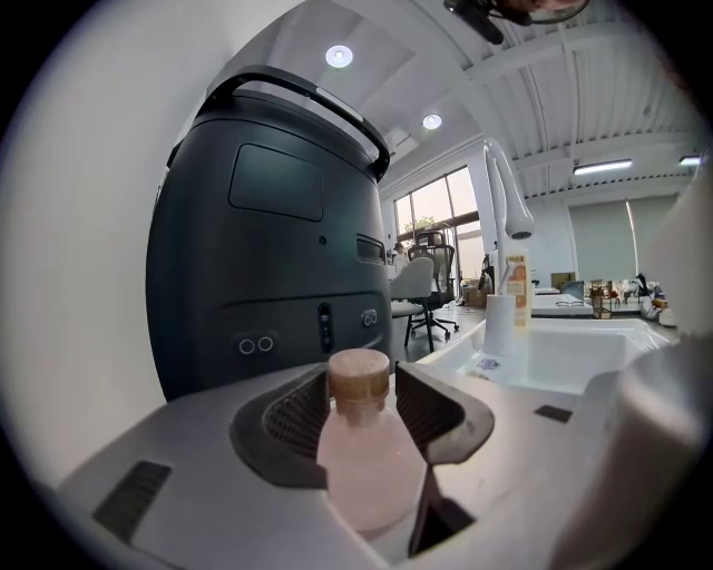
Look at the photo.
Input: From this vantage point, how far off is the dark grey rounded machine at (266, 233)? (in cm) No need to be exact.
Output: I'd say 22 centimeters.
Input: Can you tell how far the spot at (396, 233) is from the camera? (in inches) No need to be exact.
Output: Approximately 240 inches.
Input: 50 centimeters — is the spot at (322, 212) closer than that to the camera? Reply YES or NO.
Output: YES
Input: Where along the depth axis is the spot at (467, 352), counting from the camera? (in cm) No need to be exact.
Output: Somewhere near 27 centimeters.
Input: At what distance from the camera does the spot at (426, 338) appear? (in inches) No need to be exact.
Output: I'd estimate 71 inches.
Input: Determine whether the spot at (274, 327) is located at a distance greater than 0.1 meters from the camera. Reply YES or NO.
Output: YES
